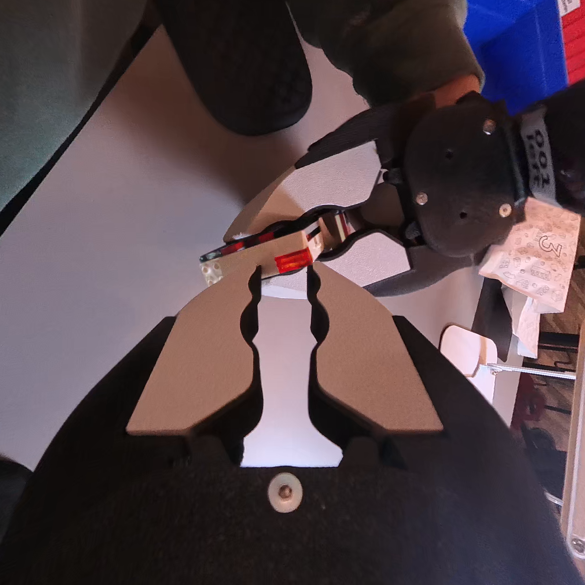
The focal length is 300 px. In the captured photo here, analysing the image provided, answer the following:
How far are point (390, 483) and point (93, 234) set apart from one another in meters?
0.243

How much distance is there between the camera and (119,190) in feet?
0.732

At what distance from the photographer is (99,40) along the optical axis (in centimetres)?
18.3

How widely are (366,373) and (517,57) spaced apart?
0.676 m

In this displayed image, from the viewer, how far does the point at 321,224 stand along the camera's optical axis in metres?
0.165

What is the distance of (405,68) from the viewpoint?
0.582 feet

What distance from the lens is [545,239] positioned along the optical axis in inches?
19.47

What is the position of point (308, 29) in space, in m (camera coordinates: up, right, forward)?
(0.191, 0.011, 0.211)

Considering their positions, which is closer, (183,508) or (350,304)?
(183,508)

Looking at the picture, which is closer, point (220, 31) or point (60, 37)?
point (60, 37)

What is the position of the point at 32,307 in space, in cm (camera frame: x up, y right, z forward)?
(-1.0, -17.6, 19.6)

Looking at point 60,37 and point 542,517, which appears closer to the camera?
point 542,517

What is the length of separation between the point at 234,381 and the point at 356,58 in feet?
0.719

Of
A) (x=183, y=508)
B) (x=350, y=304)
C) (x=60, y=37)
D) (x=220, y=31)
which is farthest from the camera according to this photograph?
(x=220, y=31)

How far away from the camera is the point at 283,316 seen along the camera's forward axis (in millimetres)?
303

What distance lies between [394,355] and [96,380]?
223 mm

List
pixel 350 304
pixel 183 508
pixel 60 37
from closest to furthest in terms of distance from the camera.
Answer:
pixel 183 508
pixel 350 304
pixel 60 37

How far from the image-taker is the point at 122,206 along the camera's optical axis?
0.736 feet

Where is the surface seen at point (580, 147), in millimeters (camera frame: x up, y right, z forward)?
(44, 88, 91)

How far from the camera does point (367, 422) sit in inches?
2.58

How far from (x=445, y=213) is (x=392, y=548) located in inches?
5.63

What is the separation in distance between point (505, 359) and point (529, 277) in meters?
0.167

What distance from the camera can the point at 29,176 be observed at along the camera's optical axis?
183 mm
